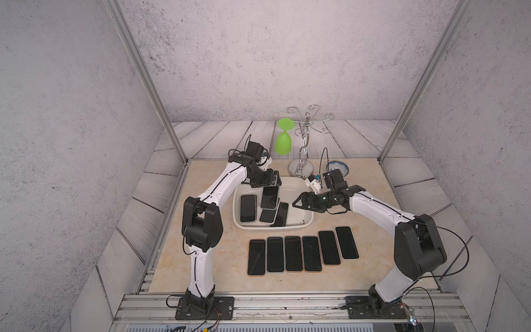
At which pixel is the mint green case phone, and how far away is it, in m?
(249, 206), 0.983 m
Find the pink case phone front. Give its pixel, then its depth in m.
(310, 260), 0.849 m
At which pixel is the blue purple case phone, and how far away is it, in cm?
(347, 244), 90.1 cm
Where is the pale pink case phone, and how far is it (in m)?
(330, 256), 0.868 m
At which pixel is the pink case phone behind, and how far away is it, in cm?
(292, 246), 88.7 cm
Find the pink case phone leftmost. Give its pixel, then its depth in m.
(279, 221), 0.959 m
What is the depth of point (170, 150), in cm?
113.3
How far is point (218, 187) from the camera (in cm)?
58.0
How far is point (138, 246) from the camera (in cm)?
84.8
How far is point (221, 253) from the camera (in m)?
0.884
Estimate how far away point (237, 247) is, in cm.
89.9
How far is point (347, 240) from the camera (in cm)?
91.3
